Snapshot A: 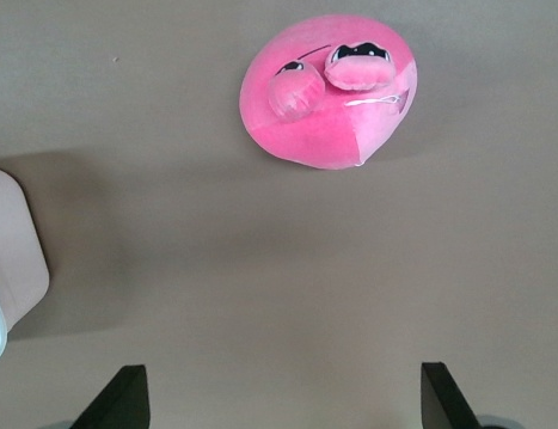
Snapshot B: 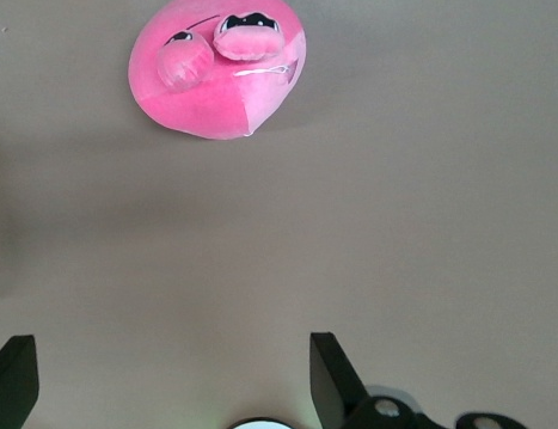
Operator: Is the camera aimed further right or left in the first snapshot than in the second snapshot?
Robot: left
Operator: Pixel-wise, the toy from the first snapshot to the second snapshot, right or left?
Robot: left
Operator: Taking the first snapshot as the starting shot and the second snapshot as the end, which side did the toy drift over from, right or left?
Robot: right
